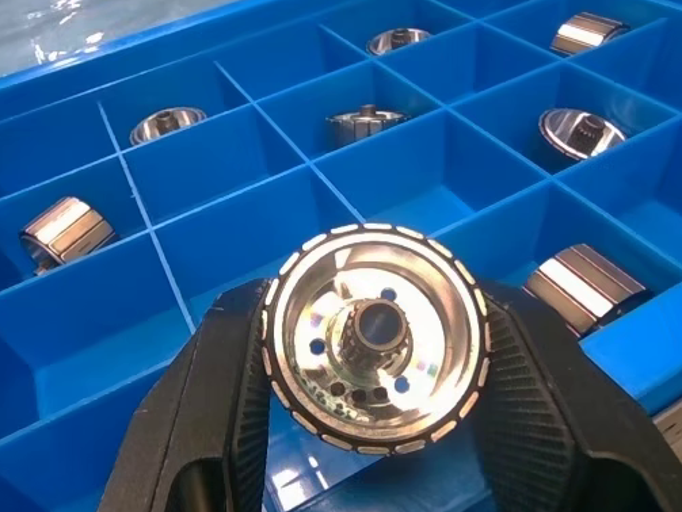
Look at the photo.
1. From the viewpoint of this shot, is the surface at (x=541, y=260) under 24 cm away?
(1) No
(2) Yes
2
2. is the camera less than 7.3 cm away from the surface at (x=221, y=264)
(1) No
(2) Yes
1
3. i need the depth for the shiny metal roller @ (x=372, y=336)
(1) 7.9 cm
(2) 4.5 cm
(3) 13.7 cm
1
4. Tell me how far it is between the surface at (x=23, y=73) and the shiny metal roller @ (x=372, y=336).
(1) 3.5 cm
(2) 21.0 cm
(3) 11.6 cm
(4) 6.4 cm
2
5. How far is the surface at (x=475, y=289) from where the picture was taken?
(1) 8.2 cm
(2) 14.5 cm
1
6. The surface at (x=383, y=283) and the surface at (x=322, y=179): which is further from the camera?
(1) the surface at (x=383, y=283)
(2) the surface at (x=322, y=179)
2
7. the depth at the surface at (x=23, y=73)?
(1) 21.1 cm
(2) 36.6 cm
1
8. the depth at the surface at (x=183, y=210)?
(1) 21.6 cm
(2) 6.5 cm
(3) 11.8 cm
1
